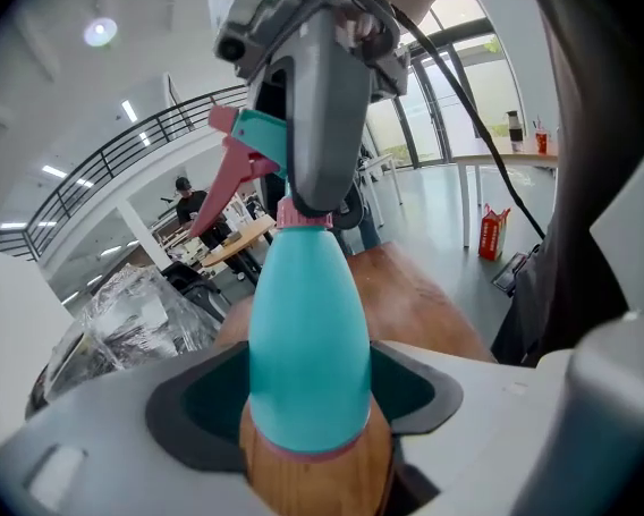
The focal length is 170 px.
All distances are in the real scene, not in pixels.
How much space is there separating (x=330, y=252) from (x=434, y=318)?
0.911 ft

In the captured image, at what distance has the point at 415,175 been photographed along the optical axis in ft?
10.06

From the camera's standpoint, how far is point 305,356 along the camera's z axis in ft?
0.21

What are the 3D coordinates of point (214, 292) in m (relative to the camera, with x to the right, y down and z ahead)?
(-0.925, 0.297, 1.309)

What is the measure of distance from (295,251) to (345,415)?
81 millimetres

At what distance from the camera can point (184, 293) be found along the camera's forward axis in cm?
107.7

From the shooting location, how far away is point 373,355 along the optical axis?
76 mm

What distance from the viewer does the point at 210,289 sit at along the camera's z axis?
1.25 meters

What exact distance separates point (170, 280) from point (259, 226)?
2.980 feet

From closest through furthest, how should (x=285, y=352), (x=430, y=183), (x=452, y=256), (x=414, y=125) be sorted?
1. (x=285, y=352)
2. (x=452, y=256)
3. (x=430, y=183)
4. (x=414, y=125)

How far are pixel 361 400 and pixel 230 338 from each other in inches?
18.37

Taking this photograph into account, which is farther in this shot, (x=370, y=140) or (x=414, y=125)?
(x=370, y=140)

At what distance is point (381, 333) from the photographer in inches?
10.84

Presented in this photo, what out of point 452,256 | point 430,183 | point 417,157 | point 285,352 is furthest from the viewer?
point 417,157

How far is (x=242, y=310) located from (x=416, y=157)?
4391 millimetres

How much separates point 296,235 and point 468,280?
1.35m

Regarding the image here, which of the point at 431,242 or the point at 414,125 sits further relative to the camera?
the point at 414,125

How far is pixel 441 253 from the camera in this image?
1.28 m

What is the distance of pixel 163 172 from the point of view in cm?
218.9

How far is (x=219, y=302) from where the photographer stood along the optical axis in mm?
1278

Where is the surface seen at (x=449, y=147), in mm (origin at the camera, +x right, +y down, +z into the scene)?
(2627, -2224, 2716)

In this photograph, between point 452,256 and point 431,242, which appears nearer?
point 452,256

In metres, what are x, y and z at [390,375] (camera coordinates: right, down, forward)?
(0.030, 0.050, 0.062)
